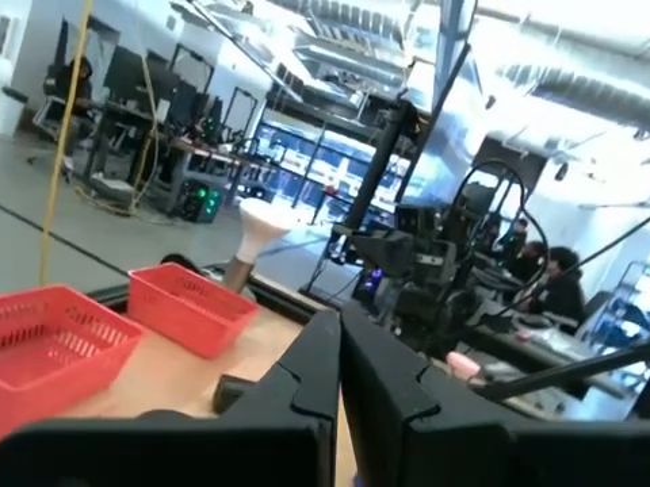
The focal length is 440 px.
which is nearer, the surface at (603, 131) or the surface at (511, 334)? The surface at (511, 334)
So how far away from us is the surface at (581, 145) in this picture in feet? Approx. 13.9 feet
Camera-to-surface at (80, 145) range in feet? Approx. 13.0 feet
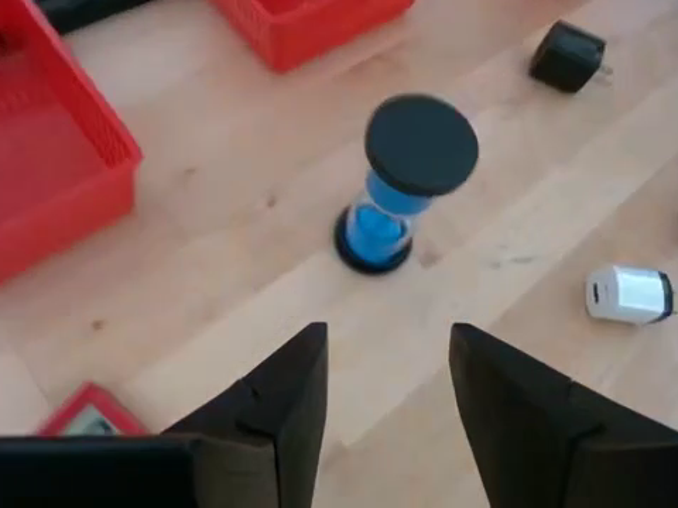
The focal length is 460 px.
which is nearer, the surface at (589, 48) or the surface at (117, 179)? The surface at (117, 179)
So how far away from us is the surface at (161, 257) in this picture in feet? Approx. 0.8 feet
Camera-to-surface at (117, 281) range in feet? Approx. 0.8 feet
